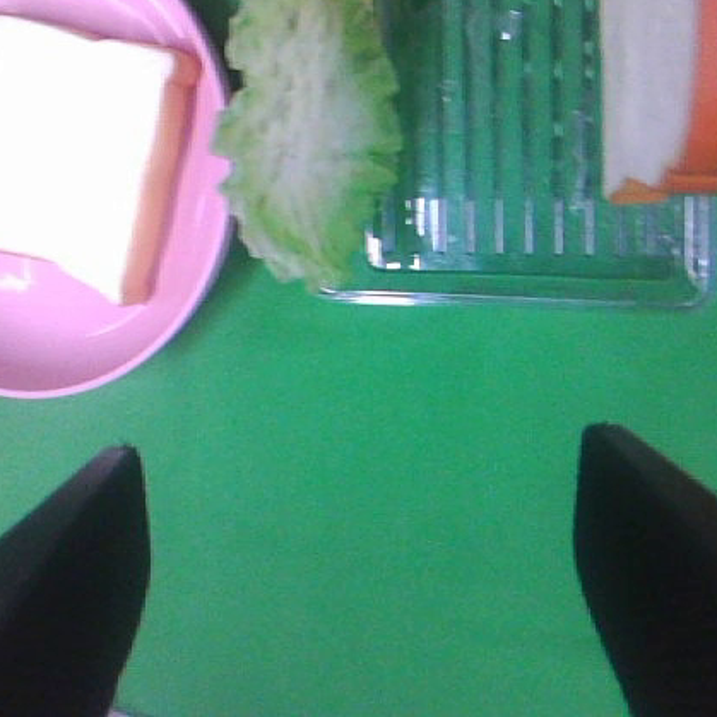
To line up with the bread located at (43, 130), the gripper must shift left.
